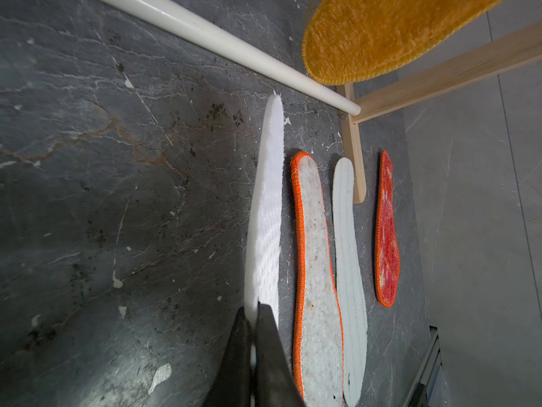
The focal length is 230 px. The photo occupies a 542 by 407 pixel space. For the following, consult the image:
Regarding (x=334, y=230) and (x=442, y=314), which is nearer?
(x=334, y=230)

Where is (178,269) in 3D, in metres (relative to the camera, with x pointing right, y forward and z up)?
(-0.052, 0.125, -0.035)

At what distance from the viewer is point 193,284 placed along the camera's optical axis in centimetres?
13.2

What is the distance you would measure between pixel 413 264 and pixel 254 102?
0.492m

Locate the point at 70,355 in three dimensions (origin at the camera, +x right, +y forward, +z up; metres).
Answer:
(-0.081, 0.089, -0.058)

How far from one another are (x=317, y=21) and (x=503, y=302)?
26.42 inches

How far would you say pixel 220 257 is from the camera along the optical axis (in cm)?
14.7

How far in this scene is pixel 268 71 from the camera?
17.2 cm

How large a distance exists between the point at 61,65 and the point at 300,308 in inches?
8.29

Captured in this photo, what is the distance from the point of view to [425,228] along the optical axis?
62.9 cm

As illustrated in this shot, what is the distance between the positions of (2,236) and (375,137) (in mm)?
458

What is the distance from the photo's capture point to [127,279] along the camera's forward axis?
10.6 centimetres

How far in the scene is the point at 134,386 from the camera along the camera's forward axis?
0.345 ft

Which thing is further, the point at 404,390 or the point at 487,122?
the point at 487,122

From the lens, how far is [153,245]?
116 millimetres

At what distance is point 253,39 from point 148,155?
142mm

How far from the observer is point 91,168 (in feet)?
0.322

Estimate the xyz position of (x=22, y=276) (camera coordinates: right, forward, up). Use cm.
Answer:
(-9.4, 8.0, -2.6)

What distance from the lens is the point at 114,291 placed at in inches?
4.00

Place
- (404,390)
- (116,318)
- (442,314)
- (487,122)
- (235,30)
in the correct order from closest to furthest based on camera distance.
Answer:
(116,318) < (235,30) < (404,390) < (487,122) < (442,314)

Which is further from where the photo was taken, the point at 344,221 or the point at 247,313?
the point at 344,221

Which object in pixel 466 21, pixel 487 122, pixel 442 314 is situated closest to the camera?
pixel 466 21

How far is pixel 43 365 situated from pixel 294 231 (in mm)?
171
